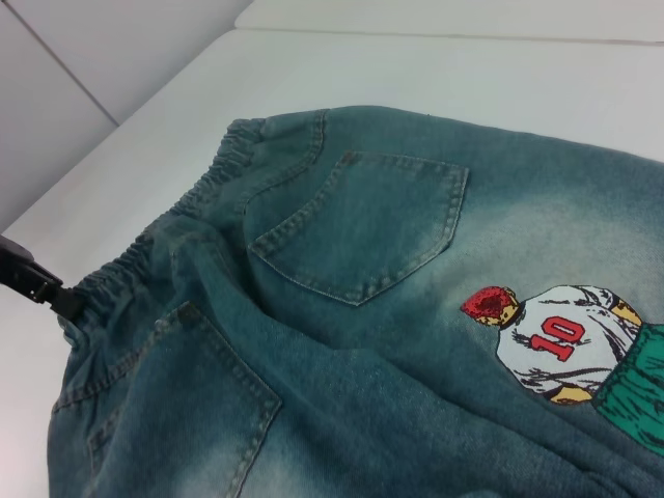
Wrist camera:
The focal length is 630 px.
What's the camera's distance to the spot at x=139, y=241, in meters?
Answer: Close to 0.510 meters.
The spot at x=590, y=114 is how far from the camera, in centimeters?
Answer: Close to 38.1 centimeters.
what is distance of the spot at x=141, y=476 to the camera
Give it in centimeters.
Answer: About 36.7 centimeters.
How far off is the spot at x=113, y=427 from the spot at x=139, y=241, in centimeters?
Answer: Around 15.6 centimeters, point to point.
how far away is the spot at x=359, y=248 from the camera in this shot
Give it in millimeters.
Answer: Roughly 405 millimeters from the viewpoint.
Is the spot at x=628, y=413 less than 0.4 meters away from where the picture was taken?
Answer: Yes.
